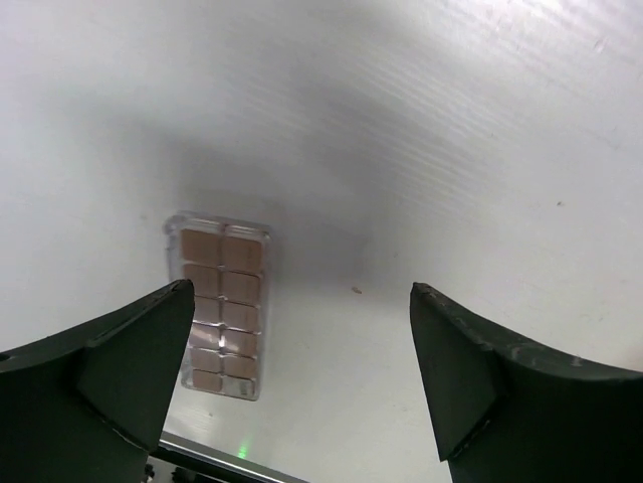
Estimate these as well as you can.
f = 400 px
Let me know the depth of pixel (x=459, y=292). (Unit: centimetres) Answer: 20.2 centimeters.
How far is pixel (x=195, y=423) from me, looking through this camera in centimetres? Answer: 30.3 centimeters.
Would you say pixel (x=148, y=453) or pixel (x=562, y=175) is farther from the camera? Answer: Pixel (x=562, y=175).
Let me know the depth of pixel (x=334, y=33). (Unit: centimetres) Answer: 14.4 centimeters.
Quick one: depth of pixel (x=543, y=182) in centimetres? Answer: 16.5 centimeters.
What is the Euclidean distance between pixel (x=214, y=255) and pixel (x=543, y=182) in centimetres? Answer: 15.2 centimeters.
